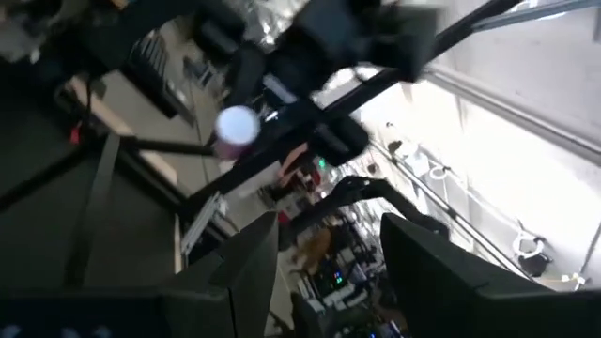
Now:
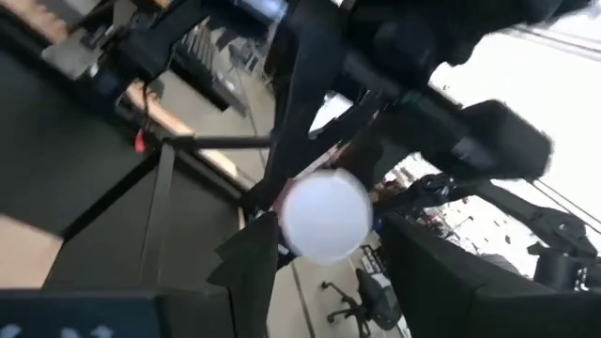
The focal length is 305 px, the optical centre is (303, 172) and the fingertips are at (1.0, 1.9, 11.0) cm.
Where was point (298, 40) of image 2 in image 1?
[241, 64]
